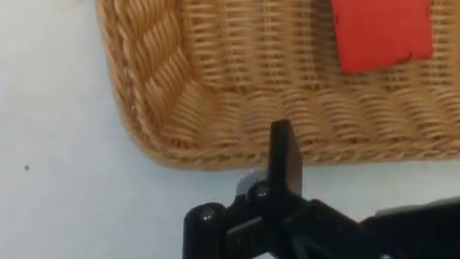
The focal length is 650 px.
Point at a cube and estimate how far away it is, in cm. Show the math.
Pixel: (379, 9)
Edges: (333, 17), (429, 2)
Apparent size = sqrt((429 - 333)^2 + (17 - 2)^2) = 97 px
True size: about 5.0 cm
Distance from the camera = focal length * true size / apparent size = 650 * 5.0 / 97 = 33.5 cm
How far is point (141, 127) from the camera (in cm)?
35.8
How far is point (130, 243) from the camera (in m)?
0.467
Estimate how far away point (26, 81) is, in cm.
40.9
